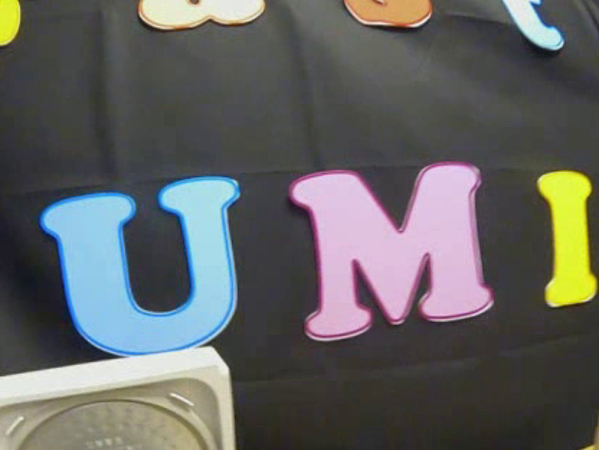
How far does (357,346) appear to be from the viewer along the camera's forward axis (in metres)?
0.734

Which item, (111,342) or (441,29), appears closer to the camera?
(111,342)

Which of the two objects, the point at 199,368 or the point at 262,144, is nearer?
the point at 199,368

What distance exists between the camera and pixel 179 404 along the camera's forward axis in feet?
1.138

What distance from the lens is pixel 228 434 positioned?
14.46 inches

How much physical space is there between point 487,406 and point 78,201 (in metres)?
0.829

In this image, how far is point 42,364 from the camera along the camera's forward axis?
655 millimetres

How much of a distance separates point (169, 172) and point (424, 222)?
43.5cm

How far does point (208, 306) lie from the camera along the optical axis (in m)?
0.712

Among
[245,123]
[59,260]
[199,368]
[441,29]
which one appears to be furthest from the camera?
[441,29]

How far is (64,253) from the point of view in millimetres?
677

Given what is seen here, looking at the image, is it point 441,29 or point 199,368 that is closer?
point 199,368

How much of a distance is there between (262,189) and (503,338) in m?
0.526

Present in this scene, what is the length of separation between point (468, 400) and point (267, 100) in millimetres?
685

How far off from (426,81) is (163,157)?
1.670ft

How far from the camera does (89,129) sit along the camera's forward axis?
709 mm

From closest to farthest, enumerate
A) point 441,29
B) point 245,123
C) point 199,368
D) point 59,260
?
1. point 199,368
2. point 59,260
3. point 245,123
4. point 441,29

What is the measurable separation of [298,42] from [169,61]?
0.234m

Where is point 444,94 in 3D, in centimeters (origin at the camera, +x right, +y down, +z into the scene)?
(28.4, -27.9, 81.4)

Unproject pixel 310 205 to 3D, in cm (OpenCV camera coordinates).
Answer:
(1.9, -3.6, 74.9)

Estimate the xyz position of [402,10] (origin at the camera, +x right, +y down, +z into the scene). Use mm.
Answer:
(236, -490, 832)

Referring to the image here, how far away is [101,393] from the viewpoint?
315 mm

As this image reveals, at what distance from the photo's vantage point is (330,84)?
0.779m
